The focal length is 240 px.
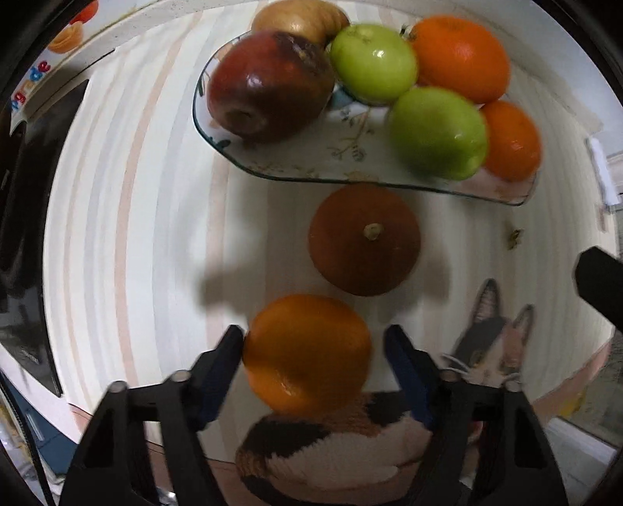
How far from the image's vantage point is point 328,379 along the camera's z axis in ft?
0.301

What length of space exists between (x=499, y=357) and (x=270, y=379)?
0.624 feet

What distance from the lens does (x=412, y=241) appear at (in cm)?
9.6

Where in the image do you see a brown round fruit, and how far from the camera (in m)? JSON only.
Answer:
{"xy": [364, 239], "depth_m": 0.088}

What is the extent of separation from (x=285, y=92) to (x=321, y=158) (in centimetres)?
5.0

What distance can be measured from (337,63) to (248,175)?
88 mm

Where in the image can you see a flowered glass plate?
(351, 156)

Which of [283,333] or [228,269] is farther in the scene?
[228,269]

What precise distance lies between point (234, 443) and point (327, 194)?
0.190 metres

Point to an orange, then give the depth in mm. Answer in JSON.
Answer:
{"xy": [308, 352], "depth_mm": 92}

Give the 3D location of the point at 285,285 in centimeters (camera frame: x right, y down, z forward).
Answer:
(-1.6, 1.3, 13.9)

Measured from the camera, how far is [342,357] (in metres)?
0.094

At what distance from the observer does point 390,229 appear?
0.089 m

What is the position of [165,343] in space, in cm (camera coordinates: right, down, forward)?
(-10.0, 5.5, 13.4)

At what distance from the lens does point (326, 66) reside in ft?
0.286

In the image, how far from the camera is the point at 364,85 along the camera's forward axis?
10.2 cm

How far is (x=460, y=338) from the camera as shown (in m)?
0.145

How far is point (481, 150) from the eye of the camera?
0.311ft

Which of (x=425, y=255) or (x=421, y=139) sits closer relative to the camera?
(x=421, y=139)
